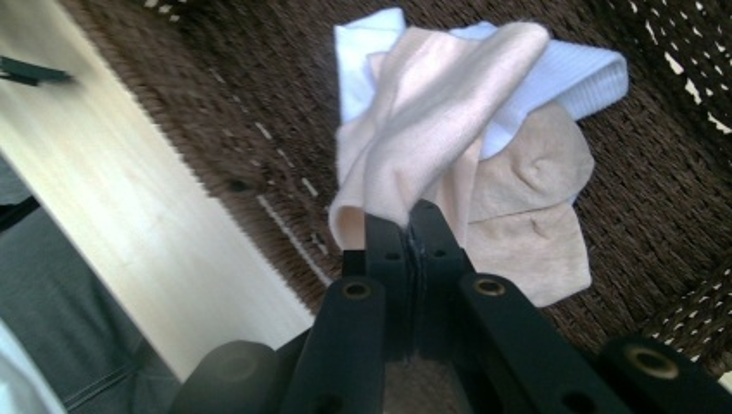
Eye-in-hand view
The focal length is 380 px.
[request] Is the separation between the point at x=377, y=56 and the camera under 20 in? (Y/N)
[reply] Y
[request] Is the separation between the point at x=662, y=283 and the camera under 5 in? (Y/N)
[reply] N
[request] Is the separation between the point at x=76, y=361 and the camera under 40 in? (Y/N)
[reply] Y
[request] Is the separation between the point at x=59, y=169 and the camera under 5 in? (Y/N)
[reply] N
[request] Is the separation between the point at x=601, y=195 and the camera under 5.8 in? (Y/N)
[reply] N
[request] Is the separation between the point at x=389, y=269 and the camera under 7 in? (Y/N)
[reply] Y
